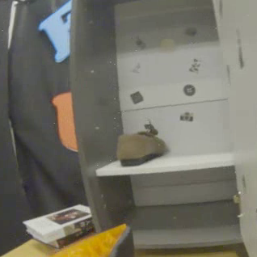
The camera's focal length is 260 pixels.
In terms of distance to the camera, which is greater: the grey shoe cabinet at x=95, y=73 or the point at x=47, y=79? Format: JSON Answer: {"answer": "point at x=47, y=79"}
Tell me if the point at x=189, y=238 is nearer to the camera than 37 centimeters. Format: JSON Answer: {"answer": false}
Which of the point at x=128, y=116 and the point at x=158, y=147 is the camera farther from? Format: JSON Answer: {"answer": "point at x=128, y=116"}
What is the direct line distance between the point at x=128, y=116 and the grey shoe cabinet at x=95, y=73? In centimeters, please. Format: JSON Answer: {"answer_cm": 22.3}
Estimate the distance from the camera to the point at x=61, y=183. In centimeters, please. Format: JSON Answer: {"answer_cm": 127.7}
In terms of depth, which comes first from the camera: the point at x=40, y=21 or the point at x=209, y=126? Format: JSON Answer: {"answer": "point at x=209, y=126"}
Determine the distance from the point at x=158, y=147 to the point at x=40, y=21. In centimeters, please. Format: JSON Answer: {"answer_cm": 114.2}
Could you work out the distance between the point at x=209, y=126 and the point at x=47, y=79? In centimeters, please. Format: JSON Answer: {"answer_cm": 90.0}
